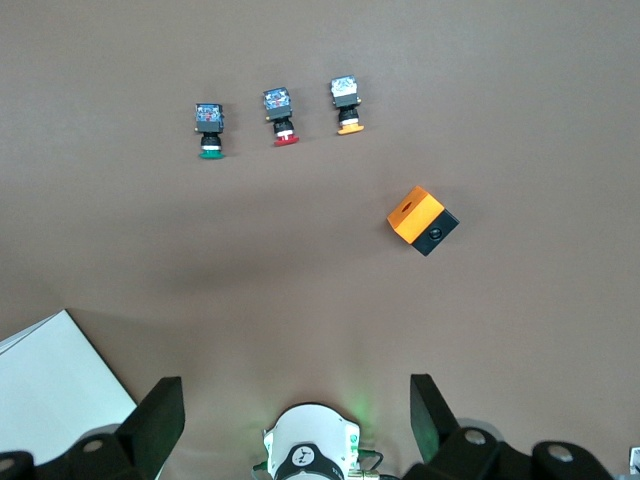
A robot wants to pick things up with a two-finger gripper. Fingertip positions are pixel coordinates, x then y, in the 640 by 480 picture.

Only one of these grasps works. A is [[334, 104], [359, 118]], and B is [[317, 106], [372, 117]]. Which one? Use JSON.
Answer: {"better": "B", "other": "finger_hits_object"}

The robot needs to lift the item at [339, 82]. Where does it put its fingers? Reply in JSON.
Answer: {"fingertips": [[328, 109], [365, 101]]}

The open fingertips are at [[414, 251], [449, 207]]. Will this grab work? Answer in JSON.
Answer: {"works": true}

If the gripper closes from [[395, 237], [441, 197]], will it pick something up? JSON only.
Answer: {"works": true}

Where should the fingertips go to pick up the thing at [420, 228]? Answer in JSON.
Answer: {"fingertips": [[398, 238], [450, 206]]}

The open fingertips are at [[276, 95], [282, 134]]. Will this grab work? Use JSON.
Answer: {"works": false, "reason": "too_narrow"}

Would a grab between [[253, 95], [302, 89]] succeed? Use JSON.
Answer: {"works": true}

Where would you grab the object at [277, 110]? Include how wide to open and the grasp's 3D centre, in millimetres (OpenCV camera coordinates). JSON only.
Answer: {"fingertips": [[262, 121], [299, 113]], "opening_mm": 57, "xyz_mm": [-61, -185, 575]}

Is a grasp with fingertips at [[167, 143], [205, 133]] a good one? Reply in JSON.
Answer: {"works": false, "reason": "finger_hits_object"}

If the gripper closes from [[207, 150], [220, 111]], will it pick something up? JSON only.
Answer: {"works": false, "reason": "too_narrow"}

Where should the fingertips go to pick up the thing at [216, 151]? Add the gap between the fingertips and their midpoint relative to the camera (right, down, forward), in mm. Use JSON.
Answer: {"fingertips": [[194, 130], [230, 132]], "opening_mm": 55, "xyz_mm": [-166, -166, 582]}

